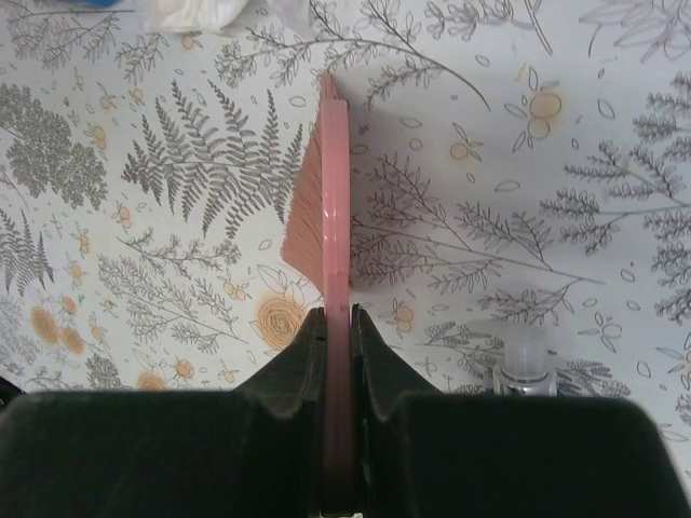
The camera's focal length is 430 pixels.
Q1. Taking depth into account, what's the distance between point x=230, y=343 and point x=242, y=212?
1. 4.8 cm
2. 23.0 cm
3. 10.5 cm
A1. 3

Q2. Is point x=525, y=186 less than 34 cm out from the lens?
1. No
2. Yes
A2. 2

Q3. How far off is point x=275, y=287 from point x=608, y=98?
1. 21.0 cm
2. 45.2 cm
A3. 1

Q4. Between point x=306, y=107 and point x=275, y=287, which is nearer the lens?
1. point x=306, y=107
2. point x=275, y=287
A4. 1

Q5. Quick one: depth of point x=242, y=212?
1. 13.1 cm
2. 27.7 cm
A5. 2

